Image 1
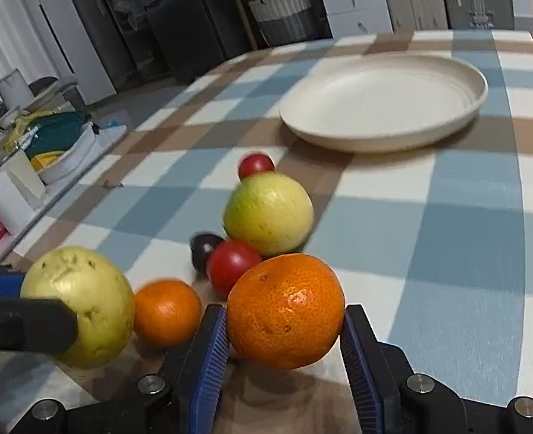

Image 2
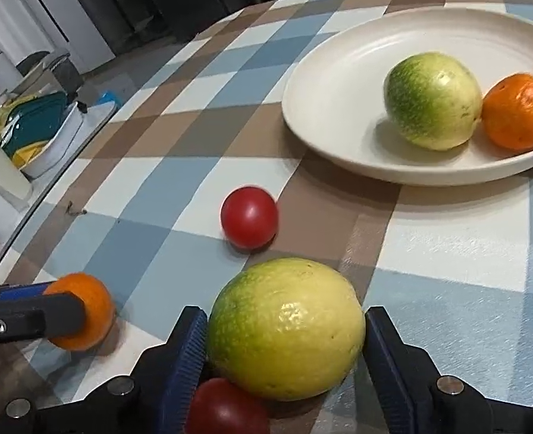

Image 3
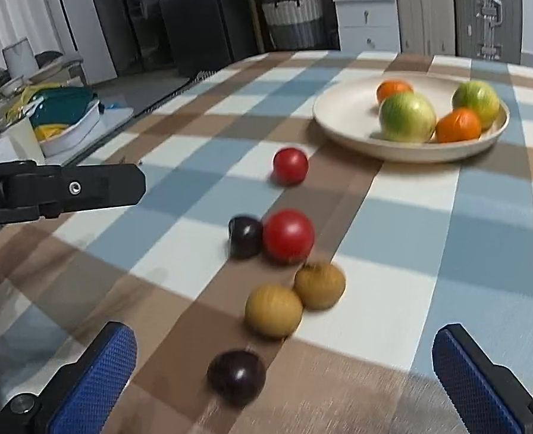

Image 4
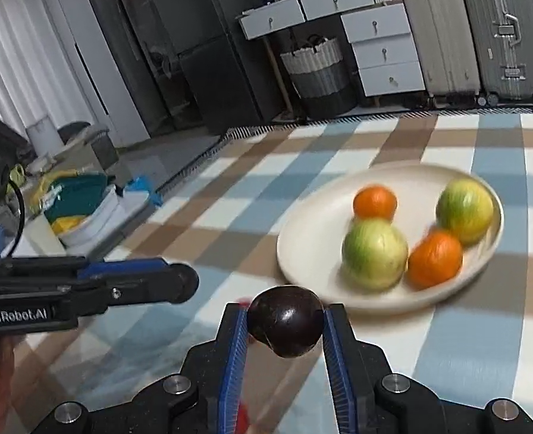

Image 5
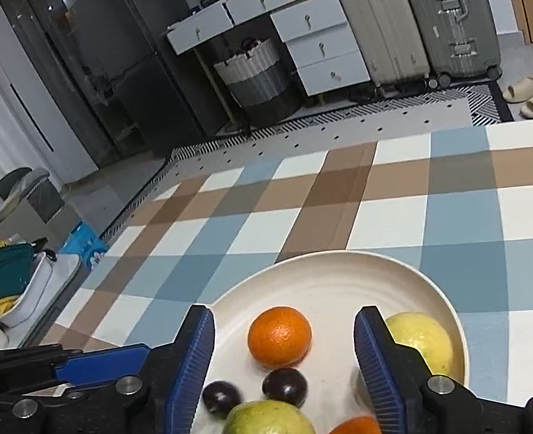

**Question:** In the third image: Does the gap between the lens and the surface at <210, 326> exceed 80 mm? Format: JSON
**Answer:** {"value": true}

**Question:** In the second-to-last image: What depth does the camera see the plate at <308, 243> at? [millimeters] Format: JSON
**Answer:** {"value_mm": 338}

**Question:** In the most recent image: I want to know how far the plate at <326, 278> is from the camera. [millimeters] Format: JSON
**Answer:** {"value_mm": 261}

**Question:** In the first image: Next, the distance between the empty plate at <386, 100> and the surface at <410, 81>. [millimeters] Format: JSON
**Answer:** {"value_mm": 48}

